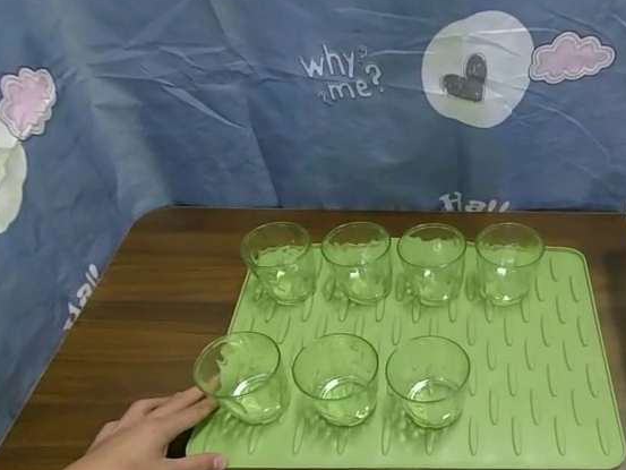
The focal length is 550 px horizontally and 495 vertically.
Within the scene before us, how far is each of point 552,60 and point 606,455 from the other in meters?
0.447

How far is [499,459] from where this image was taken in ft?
1.480

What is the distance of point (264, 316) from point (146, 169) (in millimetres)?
282

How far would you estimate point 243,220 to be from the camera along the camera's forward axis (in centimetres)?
79.2

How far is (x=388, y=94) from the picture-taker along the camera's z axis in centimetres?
59.9

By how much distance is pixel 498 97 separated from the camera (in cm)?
57.4

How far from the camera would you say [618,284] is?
22.65 inches

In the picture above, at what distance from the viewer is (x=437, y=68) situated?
556 millimetres

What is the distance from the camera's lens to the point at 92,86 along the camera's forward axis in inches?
27.56

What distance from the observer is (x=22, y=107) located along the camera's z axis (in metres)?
0.614

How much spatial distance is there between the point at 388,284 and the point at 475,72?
267mm

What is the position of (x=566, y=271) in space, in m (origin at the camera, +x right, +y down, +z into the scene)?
(0.294, 0.044, 0.597)

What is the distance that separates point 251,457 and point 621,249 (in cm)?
49.2

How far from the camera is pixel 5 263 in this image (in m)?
0.579

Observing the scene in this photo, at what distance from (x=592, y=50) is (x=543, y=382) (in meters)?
0.389

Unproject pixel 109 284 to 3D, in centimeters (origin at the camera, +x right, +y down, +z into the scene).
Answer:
(-23.0, 6.9, 72.7)

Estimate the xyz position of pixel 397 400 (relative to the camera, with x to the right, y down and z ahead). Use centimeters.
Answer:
(7.8, 17.5, 51.0)
